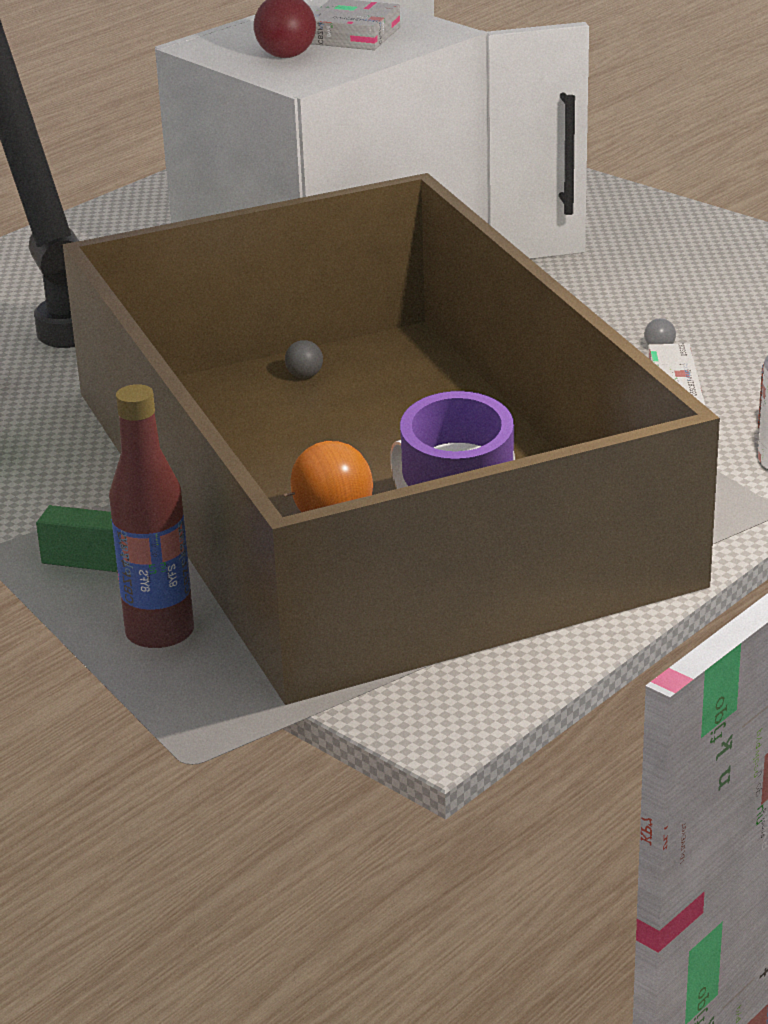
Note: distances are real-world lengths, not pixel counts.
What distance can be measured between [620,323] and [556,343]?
0.315 m

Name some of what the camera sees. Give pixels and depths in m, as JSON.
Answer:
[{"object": "bottle", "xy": [149, 530], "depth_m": 1.756}, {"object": "ball", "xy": [660, 332], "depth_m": 2.237}]

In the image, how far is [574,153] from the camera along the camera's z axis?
240.5 centimetres

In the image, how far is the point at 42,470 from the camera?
208.5cm

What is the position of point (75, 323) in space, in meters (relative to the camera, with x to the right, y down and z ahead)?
(-0.313, -0.191, 2.159)

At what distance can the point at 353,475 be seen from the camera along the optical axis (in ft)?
6.321

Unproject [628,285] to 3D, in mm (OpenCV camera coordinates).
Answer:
(276, -255, 2398)

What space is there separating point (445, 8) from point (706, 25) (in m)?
0.707

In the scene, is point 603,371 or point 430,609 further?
point 603,371

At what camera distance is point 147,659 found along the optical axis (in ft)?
5.917

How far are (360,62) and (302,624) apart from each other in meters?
0.787

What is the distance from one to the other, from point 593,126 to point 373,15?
2.738 m

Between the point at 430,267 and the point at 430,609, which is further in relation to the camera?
the point at 430,267

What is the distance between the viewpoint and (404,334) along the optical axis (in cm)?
230.3

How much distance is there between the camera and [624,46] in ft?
17.820

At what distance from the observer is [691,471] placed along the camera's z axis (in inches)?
70.71

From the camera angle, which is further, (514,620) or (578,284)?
(578,284)

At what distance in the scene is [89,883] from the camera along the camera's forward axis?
108.62 inches
